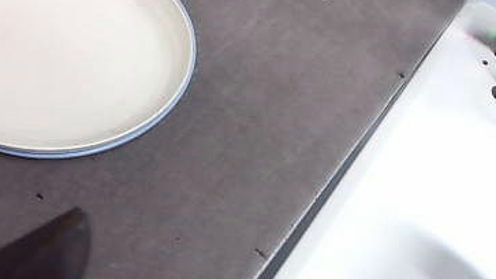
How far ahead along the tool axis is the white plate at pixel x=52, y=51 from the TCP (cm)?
36.6 cm

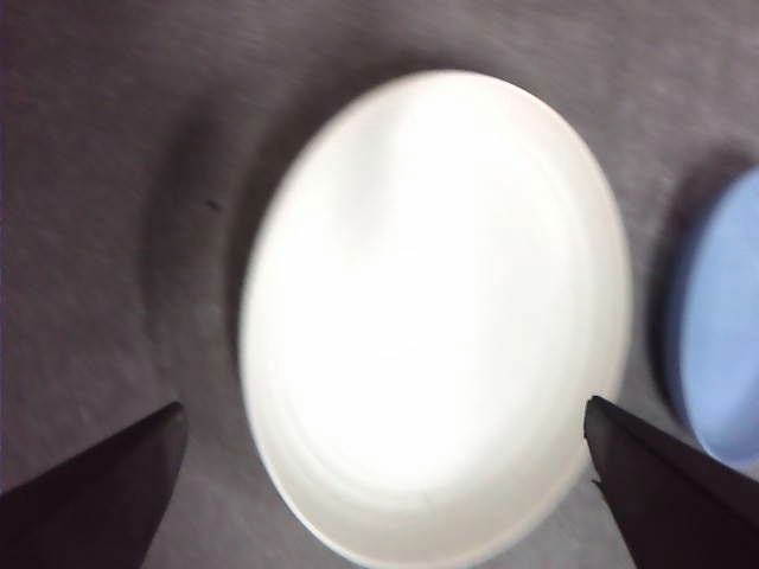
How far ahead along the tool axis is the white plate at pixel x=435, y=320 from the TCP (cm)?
11.8 cm

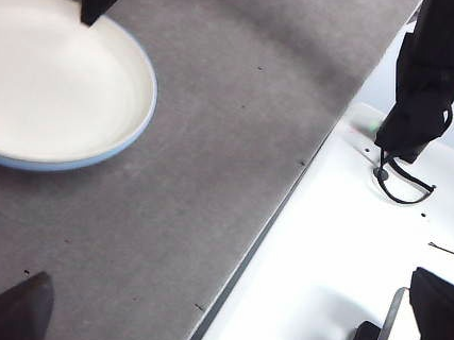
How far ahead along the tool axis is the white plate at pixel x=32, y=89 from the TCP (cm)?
38.8 cm

